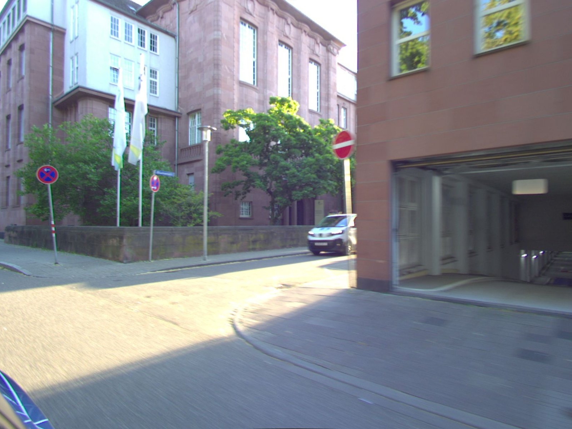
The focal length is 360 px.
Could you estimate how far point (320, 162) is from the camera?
19829mm

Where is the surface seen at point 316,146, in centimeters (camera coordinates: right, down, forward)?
(188, -414, 2211)

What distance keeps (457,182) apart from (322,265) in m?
5.25

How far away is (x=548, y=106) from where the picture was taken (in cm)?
515

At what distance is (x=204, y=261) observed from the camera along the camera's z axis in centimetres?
1338

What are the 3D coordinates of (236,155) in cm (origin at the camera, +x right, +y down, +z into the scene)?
(-288, -334, 2086)

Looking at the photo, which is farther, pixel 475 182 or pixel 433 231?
pixel 475 182

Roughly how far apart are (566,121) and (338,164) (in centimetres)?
1737

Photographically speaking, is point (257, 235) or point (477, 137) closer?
point (477, 137)

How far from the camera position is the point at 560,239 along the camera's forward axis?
853 inches

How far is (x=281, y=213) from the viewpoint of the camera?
23.9 metres

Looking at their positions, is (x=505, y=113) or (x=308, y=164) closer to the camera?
(x=505, y=113)

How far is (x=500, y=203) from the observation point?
1613 centimetres

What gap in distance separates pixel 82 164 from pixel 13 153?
1399cm

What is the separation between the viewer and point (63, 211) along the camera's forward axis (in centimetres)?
2229

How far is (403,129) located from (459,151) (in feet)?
3.52

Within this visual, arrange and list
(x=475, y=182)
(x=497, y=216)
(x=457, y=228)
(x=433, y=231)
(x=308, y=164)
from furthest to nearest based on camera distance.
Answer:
(x=308, y=164) > (x=497, y=216) > (x=475, y=182) > (x=457, y=228) > (x=433, y=231)

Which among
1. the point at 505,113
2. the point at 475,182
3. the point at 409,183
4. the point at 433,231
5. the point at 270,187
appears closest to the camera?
the point at 505,113

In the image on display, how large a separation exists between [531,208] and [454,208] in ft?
49.8

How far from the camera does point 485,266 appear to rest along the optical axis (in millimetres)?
13640

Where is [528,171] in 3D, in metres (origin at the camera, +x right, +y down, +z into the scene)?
(7.16, -1.23, 10.33)

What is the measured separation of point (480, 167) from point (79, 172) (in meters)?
17.3

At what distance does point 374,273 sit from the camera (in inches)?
397
